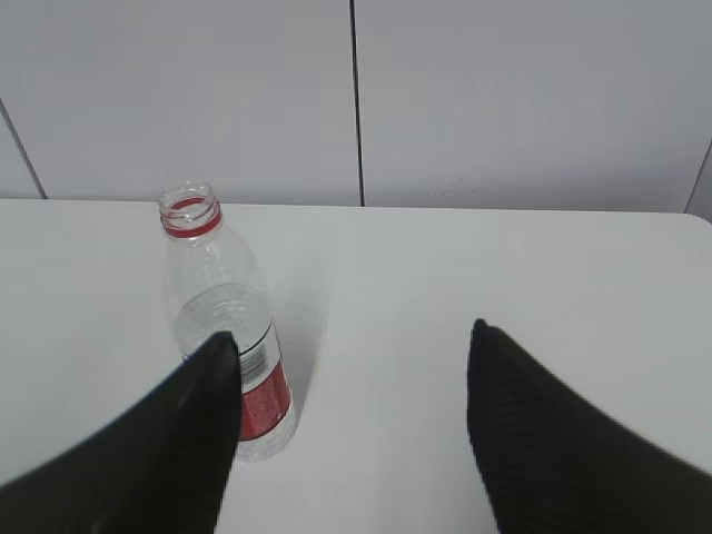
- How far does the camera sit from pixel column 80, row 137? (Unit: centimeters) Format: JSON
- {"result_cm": 64.8}
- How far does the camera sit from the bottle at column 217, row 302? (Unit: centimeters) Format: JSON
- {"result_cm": 30.5}
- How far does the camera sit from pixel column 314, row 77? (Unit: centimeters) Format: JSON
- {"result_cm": 57.2}
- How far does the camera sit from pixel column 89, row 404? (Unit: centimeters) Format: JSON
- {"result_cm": 45.7}
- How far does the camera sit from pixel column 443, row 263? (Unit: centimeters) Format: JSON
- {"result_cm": 56.3}
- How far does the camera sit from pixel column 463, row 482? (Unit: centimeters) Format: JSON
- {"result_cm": 39.1}
